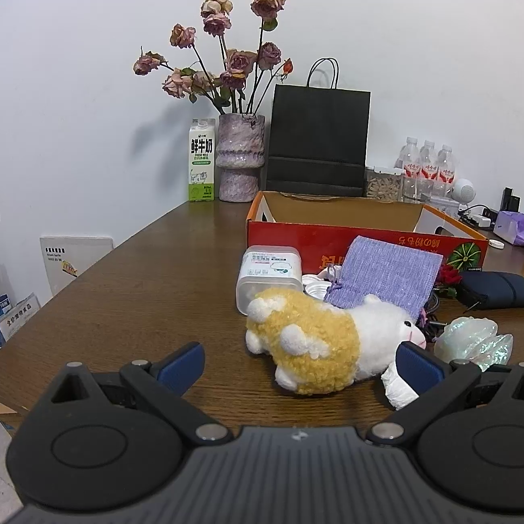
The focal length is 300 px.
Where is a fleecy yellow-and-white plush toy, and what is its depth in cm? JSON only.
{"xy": [322, 348], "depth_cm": 17.7}
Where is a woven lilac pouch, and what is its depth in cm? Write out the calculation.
Location: (398, 273)
Edge pixels: (341, 269), (430, 290)
Span in the image = √((430 - 341)² + (290 - 269)²) = 91 px
Real span ≈ 9.4 cm
Distance from the camera = focal length · real span / span in the image = 300 · 9.4 / 91 = 31.0 cm
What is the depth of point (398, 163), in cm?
83.9
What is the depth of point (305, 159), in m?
0.745
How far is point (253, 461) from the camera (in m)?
0.050
